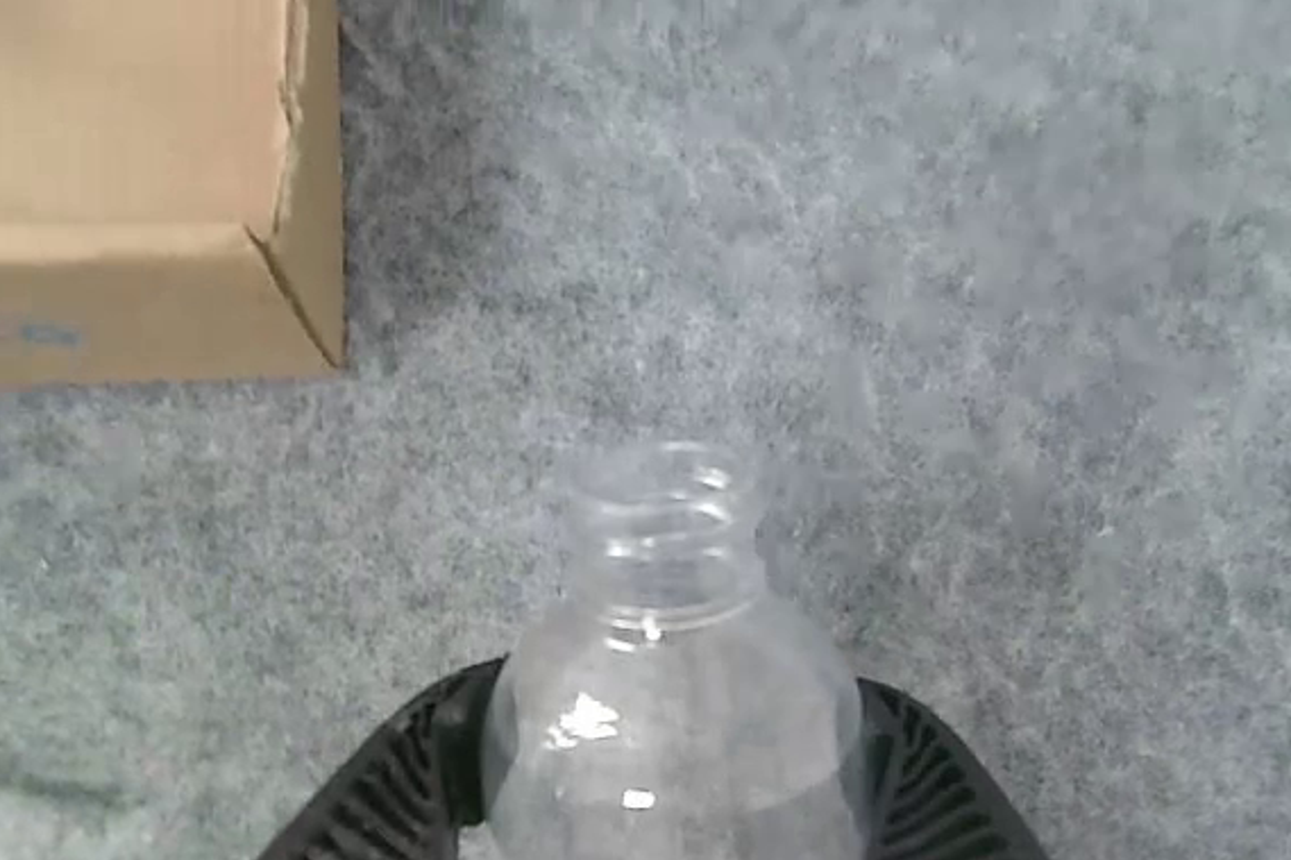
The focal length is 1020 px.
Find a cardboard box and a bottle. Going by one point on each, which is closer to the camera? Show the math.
Cardboard box: pixel (153, 141), depth ~ 20.1 cm
Bottle: pixel (677, 770), depth ~ 12.1 cm
Comparison: 12.1 < 20.1
Closer to the camera: bottle
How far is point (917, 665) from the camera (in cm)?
20.4
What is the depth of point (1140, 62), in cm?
23.9
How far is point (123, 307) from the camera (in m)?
0.15
